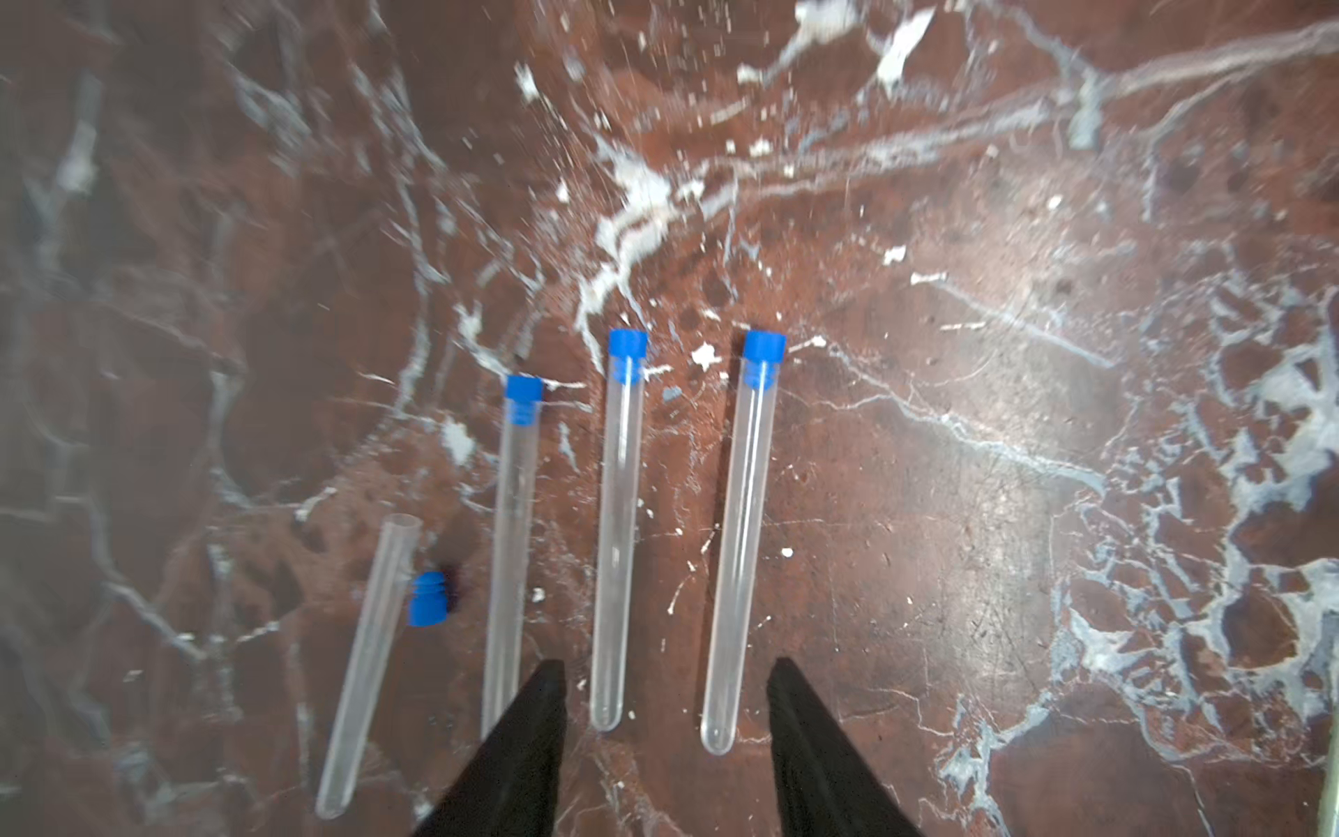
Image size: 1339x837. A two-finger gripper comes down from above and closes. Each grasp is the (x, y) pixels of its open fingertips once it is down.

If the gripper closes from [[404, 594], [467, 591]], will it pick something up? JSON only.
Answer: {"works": true}

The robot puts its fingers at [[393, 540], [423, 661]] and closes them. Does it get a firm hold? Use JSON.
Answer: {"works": false, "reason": "slips"}

